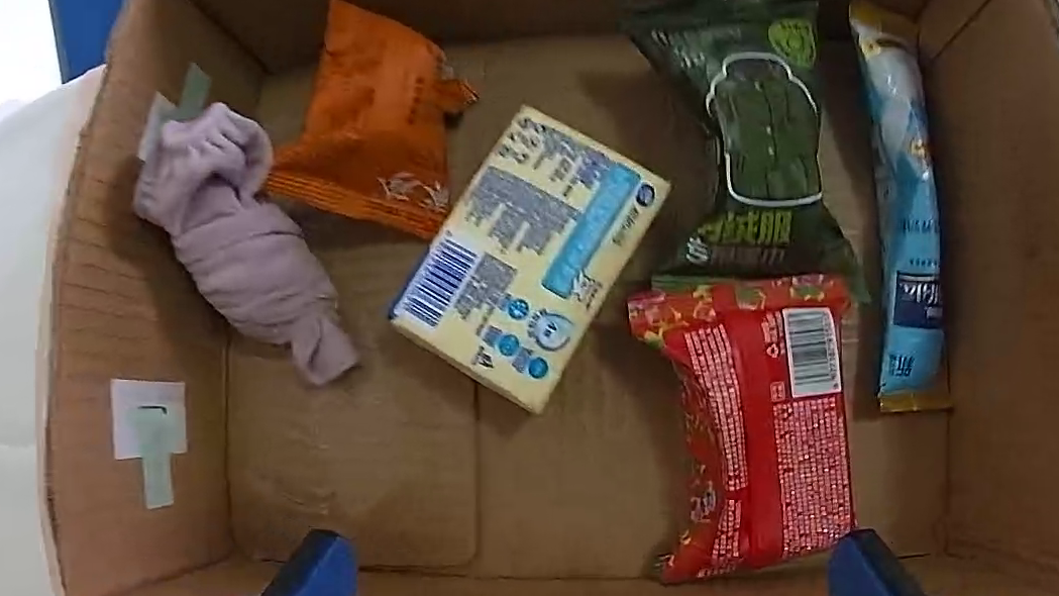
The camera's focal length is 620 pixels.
The real width of the flat pack at (530, 258) is roughly 6 centimeters.
The camera sees the snack bag at (374, 126) at a depth of 20 centimeters.
Judging from the image, the flat pack at (530, 258) is about 9 centimeters long.
The rolled cloth at (242, 237) is at a depth of 20 centimeters.
From the flat pack at (530, 258) to the cardboard box at (1040, 237) it is 18 centimeters.
Relative to the camera, the flat pack at (530, 258) sits at a depth of 20 centimeters.
